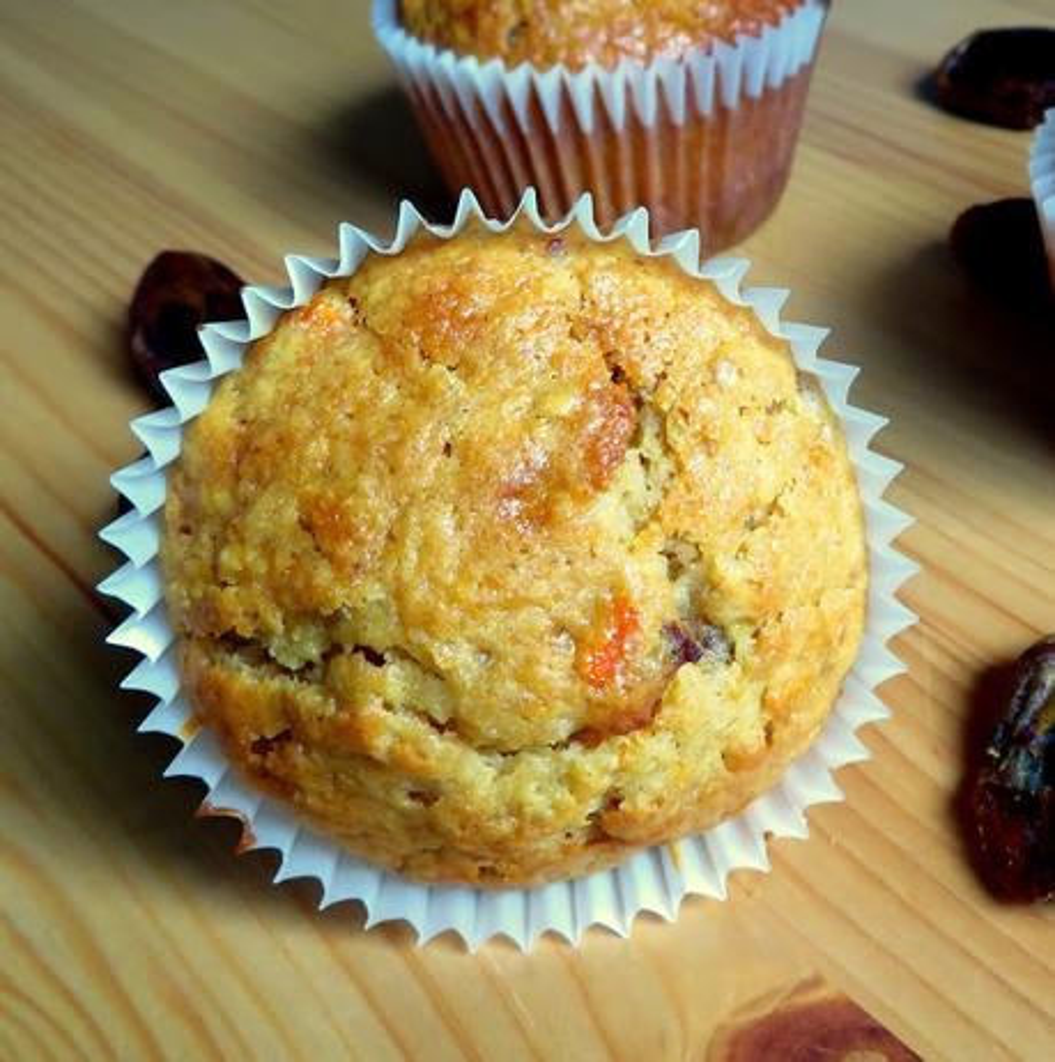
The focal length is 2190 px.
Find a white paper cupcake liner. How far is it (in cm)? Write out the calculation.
Location: (548, 902)
Opposite edges: (106, 529), (886, 716)
Size in the image = √((886 − 106)² + (716 − 529)²) = 802 px
True size ≈ 7.2 cm
Depth = focal length × true size / size in the image = 2190 × 7.2 / 802 = 19.7 cm
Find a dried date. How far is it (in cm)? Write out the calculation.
Location: (178, 311)
Opposite edges: (139, 371), (214, 258)
Size in the image = √((214 − 139)² + (371 − 258)²) = 136 px
True size ≈ 1.6 cm
Depth = focal length × true size / size in the image = 2190 × 1.6 / 136 = 25.8 cm
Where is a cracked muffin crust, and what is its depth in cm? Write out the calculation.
Location: (516, 555)
Opposite edges: (171, 582), (860, 534)
Size in the image = √((860 − 171)² + (582 − 534)²) = 691 px
True size ≈ 5.8 cm
Depth = focal length × true size / size in the image = 2190 × 5.8 / 691 = 18.4 cm
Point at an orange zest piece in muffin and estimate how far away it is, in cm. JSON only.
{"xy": [610, 644], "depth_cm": 17.8}
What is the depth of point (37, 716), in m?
0.22
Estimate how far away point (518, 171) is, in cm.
27.0
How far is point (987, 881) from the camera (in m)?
0.20
